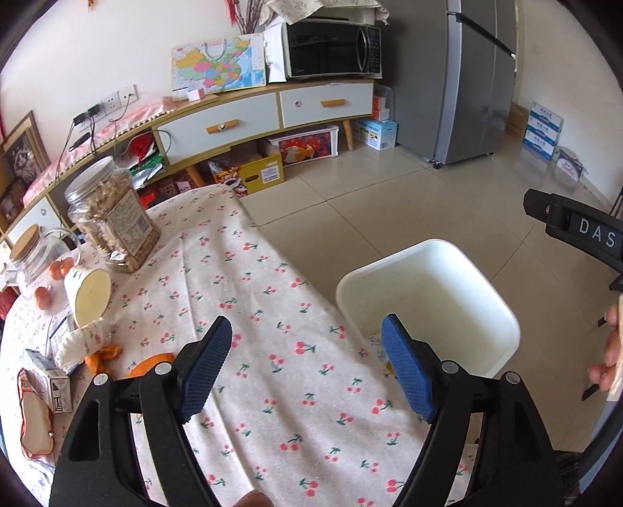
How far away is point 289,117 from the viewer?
874mm

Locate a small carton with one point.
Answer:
(48, 380)

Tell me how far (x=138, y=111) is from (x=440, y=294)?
3.680ft

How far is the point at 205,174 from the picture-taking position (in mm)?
911

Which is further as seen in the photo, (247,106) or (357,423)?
(247,106)

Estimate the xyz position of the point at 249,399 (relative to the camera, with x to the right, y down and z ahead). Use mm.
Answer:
(-49, 119, 174)

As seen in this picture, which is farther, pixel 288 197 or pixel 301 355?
pixel 288 197

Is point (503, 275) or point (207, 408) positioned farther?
point (503, 275)

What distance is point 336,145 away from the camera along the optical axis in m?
1.087

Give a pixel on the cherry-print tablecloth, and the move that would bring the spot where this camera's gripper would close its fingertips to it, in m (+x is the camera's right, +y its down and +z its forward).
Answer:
(249, 296), offset (-0.062, 0.006, 0.121)

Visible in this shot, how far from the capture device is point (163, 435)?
40 mm

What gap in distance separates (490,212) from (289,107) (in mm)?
964

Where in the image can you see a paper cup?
(87, 290)

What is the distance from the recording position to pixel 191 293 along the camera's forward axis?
0.251 meters

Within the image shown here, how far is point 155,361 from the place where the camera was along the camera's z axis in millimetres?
178

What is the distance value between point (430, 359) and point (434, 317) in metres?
0.415

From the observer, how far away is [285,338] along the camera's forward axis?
21.7 cm

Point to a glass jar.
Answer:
[33, 259]

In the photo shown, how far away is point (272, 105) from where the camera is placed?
2.642 feet

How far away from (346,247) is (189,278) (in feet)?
1.732

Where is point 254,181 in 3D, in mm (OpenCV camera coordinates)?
(-212, -311, 917)
